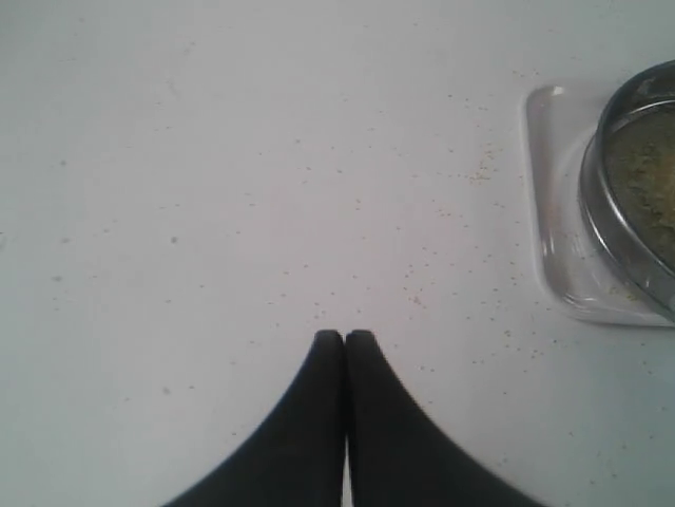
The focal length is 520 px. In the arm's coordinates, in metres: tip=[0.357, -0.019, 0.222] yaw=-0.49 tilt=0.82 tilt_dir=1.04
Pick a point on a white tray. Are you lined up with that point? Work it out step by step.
White tray: at (561, 115)
Where the gripper would land if lowered straight down: (322, 442)
Error right in the picture ≈ 0.186 m
Error up in the picture ≈ 0.241 m
Picture right, in the arm's axes = (cos(yaw), sin(yaw)) = (cos(-0.49), sin(-0.49)) = (0.882, -0.471)
Picture up, in the arm's axes = (-sin(yaw), cos(yaw)) = (0.471, 0.882)
Move = error right * picture right + error up * picture up = 0.186 * (0.882, -0.471) + 0.241 * (0.471, 0.882) = (0.278, 0.125) m
Target = tip + move = (0.357, -0.019) + (0.278, 0.125) = (0.635, 0.106) m
Distance to move = sqrt(0.278^2 + 0.125^2) = 0.305 m
Lined up (within 0.02 m)? 0.305 >= 0.02, so no
